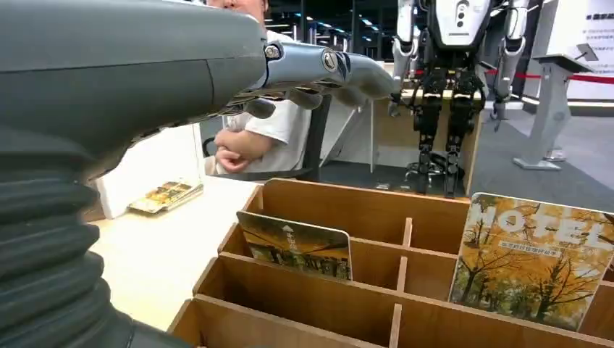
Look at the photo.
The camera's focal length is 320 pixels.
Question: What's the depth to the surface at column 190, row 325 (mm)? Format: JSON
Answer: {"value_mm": 161}

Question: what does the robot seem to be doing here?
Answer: it looks like it's sorting or placing printed cards into a wooden rack with slots.

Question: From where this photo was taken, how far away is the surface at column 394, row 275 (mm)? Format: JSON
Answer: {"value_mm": 169}

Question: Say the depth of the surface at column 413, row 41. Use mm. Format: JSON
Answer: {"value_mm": 1868}

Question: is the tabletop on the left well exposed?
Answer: not really, it's very bright and looks washed out.

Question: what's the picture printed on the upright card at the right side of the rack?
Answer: it shows trees with yellow autumn leaves.

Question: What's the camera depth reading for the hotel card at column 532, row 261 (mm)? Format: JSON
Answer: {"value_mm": 140}

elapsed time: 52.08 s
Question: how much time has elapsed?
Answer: 52.08 s

